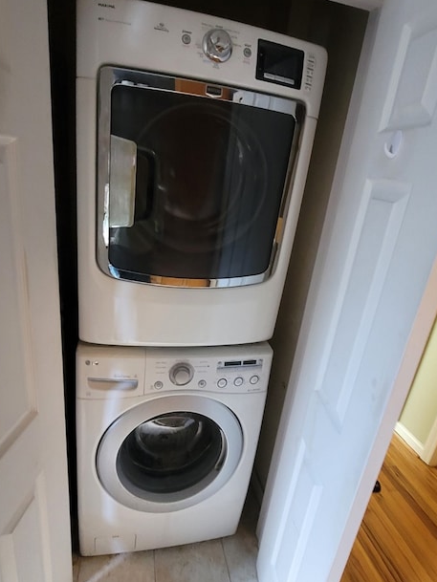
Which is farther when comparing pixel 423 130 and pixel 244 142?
pixel 244 142

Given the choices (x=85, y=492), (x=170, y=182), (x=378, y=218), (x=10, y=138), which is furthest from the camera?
(x=85, y=492)

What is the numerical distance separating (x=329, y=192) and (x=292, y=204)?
14 cm

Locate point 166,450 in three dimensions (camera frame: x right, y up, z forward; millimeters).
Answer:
(-185, -566, 1334)

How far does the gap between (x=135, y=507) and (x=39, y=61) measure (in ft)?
4.15

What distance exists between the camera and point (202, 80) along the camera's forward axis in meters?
0.79

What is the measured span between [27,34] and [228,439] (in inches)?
45.2

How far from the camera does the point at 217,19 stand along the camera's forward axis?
766 mm

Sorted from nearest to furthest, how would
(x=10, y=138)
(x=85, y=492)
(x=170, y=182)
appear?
(x=10, y=138), (x=170, y=182), (x=85, y=492)

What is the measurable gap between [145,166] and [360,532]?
1.67 meters

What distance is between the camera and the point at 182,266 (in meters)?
0.96

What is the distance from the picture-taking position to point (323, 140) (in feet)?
3.59

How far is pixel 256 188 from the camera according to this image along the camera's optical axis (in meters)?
0.94

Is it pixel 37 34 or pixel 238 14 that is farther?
pixel 238 14

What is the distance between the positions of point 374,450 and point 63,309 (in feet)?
3.20

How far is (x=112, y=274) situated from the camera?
3.04 ft

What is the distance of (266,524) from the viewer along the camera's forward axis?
127cm

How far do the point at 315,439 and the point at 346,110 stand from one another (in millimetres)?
864

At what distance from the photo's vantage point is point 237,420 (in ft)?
3.87

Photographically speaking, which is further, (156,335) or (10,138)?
(156,335)

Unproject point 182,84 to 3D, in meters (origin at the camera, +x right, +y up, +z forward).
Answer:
(-0.08, 0.45, 0.78)

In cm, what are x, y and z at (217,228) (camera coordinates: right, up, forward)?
(0, 16, 95)

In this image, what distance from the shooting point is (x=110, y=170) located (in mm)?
833
